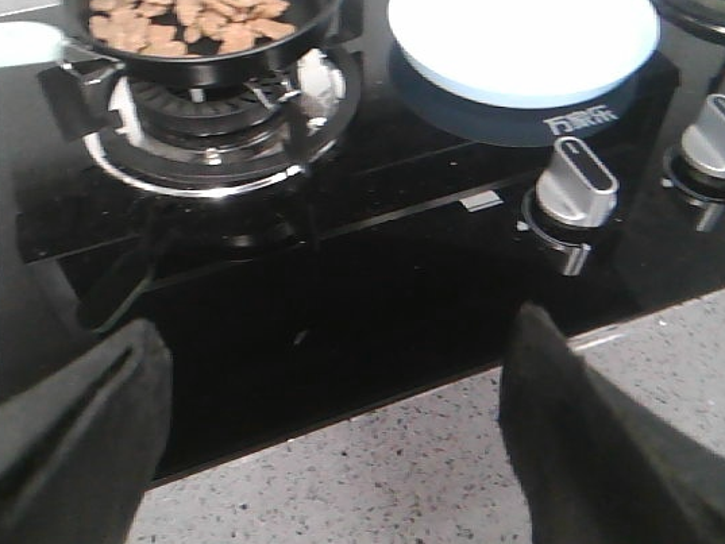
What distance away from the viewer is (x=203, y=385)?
0.320 metres

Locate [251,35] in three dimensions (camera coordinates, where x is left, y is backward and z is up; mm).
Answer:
(63, -370, 135)

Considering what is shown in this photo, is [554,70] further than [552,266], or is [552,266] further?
[554,70]

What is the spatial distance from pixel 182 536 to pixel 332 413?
0.262 feet

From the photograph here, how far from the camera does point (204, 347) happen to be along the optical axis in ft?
1.090

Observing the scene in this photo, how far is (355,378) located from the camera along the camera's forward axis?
32.1 cm

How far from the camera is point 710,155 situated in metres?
0.381

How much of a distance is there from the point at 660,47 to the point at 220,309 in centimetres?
36.4

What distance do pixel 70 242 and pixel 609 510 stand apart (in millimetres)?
352

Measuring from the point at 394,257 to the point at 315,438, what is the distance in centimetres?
10.9

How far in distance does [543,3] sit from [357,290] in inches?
11.89

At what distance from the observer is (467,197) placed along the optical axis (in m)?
0.389

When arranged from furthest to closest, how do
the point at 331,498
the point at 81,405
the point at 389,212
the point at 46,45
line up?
the point at 389,212, the point at 46,45, the point at 331,498, the point at 81,405

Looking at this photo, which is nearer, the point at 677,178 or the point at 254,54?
the point at 254,54

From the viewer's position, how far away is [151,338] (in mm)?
102

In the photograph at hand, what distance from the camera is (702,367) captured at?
32.6 centimetres

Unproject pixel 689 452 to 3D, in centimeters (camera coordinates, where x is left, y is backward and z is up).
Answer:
(-3.6, -7.7, -2.0)

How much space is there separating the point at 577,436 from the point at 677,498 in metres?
0.020

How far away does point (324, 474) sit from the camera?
0.975 ft

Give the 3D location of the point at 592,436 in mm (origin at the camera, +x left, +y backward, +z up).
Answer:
(-29, -88, -21)

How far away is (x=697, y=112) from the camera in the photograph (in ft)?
1.407

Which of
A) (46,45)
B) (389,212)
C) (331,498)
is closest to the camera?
(331,498)

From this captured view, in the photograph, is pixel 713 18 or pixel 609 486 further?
pixel 713 18
